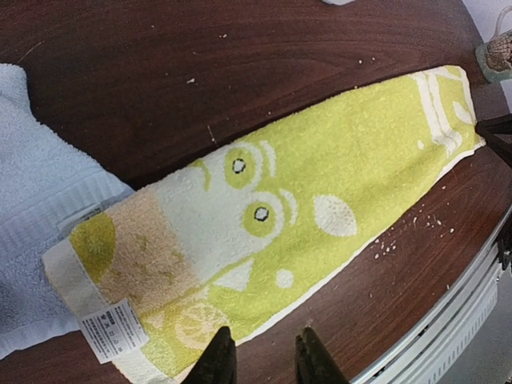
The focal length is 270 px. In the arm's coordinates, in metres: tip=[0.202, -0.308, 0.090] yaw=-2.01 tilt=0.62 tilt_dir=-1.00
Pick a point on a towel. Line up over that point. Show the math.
Towel: at (226, 243)
Going straight down, the gripper lands at: (224, 294)
Gap right in the image ≈ 0.001 m
Gap up in the image ≈ 0.033 m
Image right, in the arm's axes = (cos(yaw), sin(yaw)) = (cos(-2.01), sin(-2.01)) = (-0.425, -0.905)
Image up, in the arm's axes = (-sin(yaw), cos(yaw)) = (0.905, -0.425)
Move = gap right × image right + gap up × image up = 0.001 × (-0.425, -0.905) + 0.033 × (0.905, -0.425) = (0.029, -0.015) m
New position = tip + move = (0.202, -0.308) + (0.029, -0.015) = (0.231, -0.323) m
Distance to move = √(0.029² + (-0.015)²) = 0.033 m
Lined up before the move (within 0.02 m)? 0.033 ≥ 0.02, so no
